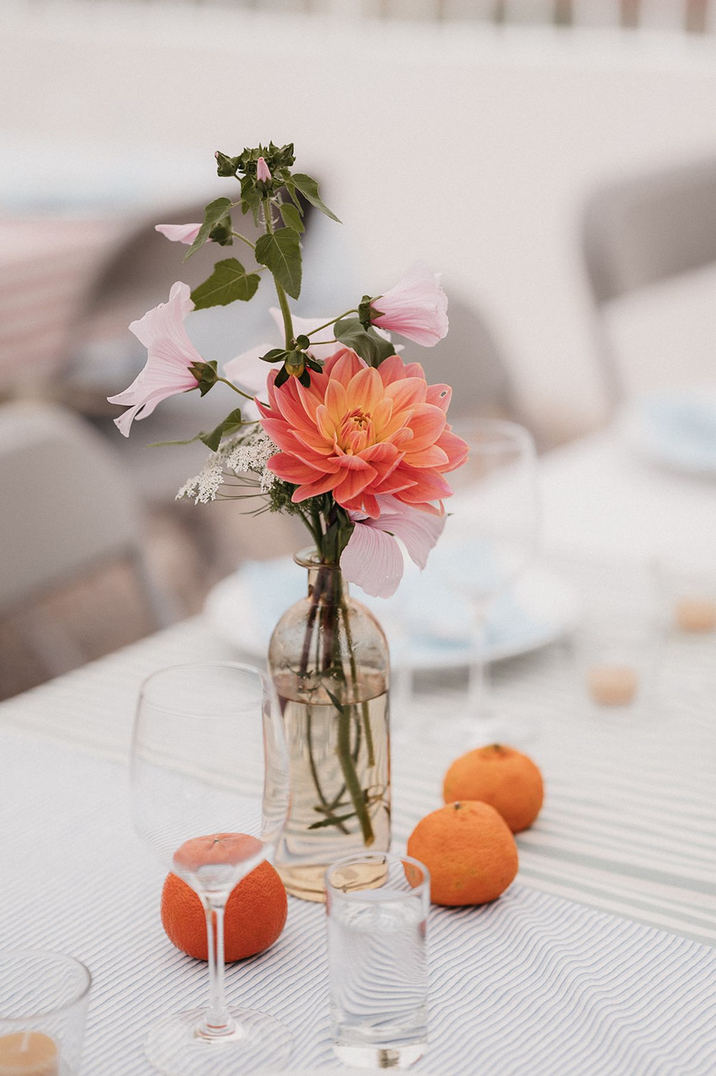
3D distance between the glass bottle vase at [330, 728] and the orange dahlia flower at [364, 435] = 0.6 feet.
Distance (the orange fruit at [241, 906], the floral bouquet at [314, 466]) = 0.8 feet.
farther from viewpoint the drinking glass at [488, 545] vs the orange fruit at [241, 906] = The drinking glass.
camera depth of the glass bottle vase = 3.3 feet.
